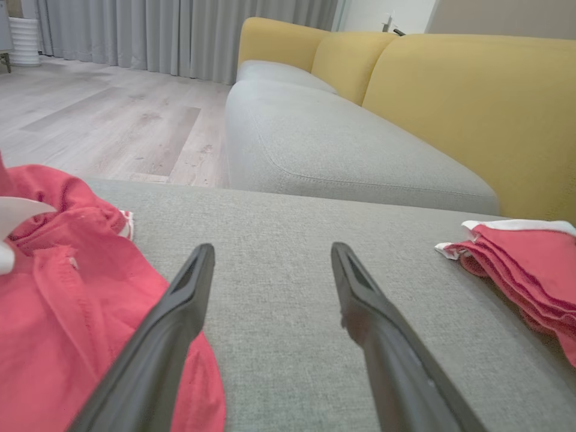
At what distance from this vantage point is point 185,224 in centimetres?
24.8

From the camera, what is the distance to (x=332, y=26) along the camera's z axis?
3.189 m

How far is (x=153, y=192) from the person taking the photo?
0.302 metres

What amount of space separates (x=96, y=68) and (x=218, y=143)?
2140 millimetres

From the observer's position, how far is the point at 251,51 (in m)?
2.529

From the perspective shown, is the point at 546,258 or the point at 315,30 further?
the point at 315,30

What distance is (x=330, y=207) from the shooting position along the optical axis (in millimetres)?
347

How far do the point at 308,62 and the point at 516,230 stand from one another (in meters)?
2.608

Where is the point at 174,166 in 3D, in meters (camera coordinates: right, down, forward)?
(-0.472, -0.207, 1.213)

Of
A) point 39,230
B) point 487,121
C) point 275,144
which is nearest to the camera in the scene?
point 39,230

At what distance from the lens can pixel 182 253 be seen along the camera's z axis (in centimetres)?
21.0

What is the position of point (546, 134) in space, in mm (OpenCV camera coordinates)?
(551, -173, 642)

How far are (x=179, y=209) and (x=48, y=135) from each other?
139.9 cm

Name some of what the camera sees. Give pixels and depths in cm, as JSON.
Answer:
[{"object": "crumpled red garment", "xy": [7, 312], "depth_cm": 11.2}]

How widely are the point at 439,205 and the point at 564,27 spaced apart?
85.8cm

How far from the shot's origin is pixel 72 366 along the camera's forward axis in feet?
0.362

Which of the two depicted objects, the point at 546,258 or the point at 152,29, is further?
the point at 152,29

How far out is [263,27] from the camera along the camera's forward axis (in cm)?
244.1
